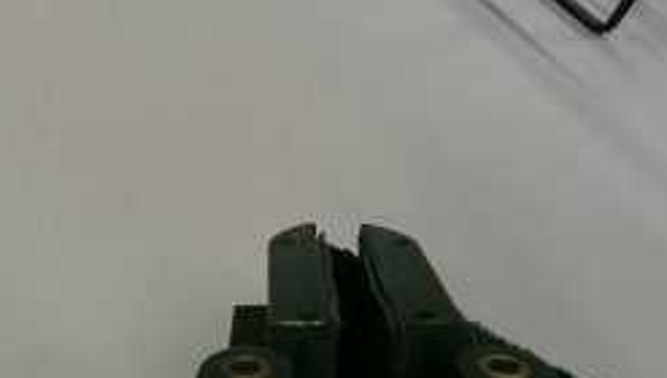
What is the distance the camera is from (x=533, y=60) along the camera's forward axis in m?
0.22

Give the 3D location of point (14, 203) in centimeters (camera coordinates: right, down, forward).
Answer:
(-8.6, 0.4, 15.2)

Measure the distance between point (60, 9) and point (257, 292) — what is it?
0.12 meters

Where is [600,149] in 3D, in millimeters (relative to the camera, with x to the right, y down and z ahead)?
(86, -12, 199)

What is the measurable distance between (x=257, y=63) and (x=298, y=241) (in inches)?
4.06

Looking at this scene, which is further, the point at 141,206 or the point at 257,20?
the point at 257,20

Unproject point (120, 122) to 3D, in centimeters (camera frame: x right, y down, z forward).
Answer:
(-6.4, -2.0, 17.4)

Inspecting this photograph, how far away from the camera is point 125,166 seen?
0.17 m

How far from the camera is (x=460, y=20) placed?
0.737 feet

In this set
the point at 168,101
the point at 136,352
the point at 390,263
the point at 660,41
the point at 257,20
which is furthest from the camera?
the point at 660,41

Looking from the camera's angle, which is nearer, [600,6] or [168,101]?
[168,101]

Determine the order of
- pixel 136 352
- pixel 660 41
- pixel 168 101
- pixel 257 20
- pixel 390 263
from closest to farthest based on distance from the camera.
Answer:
pixel 390 263 < pixel 136 352 < pixel 168 101 < pixel 257 20 < pixel 660 41

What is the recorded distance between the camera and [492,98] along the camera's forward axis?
205 mm

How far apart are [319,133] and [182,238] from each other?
0.06 m

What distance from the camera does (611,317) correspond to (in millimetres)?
164

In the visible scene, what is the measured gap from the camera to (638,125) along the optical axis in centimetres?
20.9

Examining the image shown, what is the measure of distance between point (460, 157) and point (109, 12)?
0.13 m

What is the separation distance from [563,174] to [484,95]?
37 millimetres

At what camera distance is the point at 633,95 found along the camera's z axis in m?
0.22

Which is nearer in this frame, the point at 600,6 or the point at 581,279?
the point at 581,279

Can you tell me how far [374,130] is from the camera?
0.19 m

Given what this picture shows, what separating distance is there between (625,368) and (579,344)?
0.01 meters

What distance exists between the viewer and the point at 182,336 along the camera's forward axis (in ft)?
0.46
